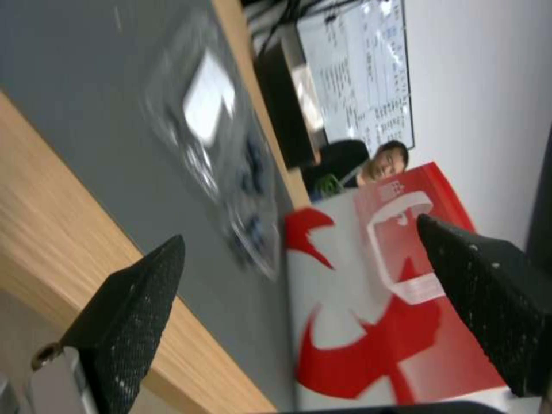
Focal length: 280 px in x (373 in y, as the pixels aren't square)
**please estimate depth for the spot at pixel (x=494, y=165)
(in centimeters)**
about 305.8 centimeters

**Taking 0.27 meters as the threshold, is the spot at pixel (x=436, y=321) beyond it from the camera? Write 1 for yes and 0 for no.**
1

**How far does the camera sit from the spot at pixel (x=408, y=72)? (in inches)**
about 99.6 inches

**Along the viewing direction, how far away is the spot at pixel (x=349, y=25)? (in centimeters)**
about 230.8 centimeters

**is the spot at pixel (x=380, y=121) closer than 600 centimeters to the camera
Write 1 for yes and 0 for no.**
1

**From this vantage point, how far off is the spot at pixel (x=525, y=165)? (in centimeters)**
about 307.6 centimeters

